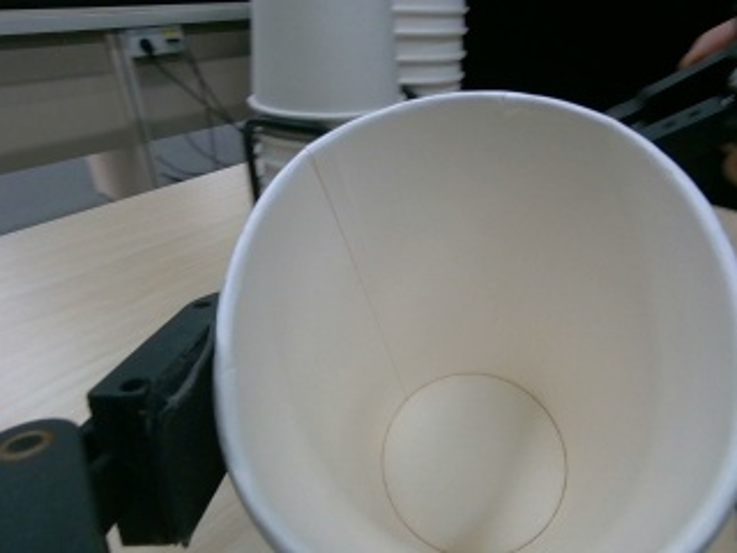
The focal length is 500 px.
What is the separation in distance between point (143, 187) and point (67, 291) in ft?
5.124

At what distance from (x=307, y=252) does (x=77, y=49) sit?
1677 millimetres

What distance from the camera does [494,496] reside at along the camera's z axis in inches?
4.81

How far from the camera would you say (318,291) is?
9.5cm

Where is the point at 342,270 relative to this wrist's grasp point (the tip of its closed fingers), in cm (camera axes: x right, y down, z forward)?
(-2.5, -0.9, -1.3)

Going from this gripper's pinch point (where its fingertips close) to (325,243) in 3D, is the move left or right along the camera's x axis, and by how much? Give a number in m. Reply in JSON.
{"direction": "left", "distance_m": 0.027}

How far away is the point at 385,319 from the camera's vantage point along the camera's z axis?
4.71 inches

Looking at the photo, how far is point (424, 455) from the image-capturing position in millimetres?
135

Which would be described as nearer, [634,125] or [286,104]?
[634,125]

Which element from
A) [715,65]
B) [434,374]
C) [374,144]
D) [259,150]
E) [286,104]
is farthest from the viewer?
[259,150]

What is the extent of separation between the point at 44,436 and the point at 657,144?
0.727ft

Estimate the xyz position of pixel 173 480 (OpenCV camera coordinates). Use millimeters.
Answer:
(-26, 27, 69)

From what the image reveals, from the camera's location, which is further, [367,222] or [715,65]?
[715,65]

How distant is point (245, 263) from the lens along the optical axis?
78 millimetres

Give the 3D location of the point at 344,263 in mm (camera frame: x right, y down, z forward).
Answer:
(-5, -2, 99)

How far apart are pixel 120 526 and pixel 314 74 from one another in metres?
0.224

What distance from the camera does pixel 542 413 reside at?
0.132 m

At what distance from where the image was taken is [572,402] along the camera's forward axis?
0.374 ft

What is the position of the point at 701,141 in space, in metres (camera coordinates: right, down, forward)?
(0.138, -0.056, 0.195)

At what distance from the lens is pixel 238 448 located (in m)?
0.067

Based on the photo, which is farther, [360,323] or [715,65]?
[715,65]

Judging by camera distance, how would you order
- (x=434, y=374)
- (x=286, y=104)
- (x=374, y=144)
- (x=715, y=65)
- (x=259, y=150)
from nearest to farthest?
1. (x=374, y=144)
2. (x=434, y=374)
3. (x=715, y=65)
4. (x=286, y=104)
5. (x=259, y=150)

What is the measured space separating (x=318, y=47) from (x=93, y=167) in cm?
207.2

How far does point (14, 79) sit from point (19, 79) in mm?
10

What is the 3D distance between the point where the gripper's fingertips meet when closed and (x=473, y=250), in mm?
14

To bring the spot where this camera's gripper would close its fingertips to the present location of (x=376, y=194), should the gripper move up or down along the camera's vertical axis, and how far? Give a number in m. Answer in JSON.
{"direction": "up", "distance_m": 0.023}

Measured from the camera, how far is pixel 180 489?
7.0 centimetres
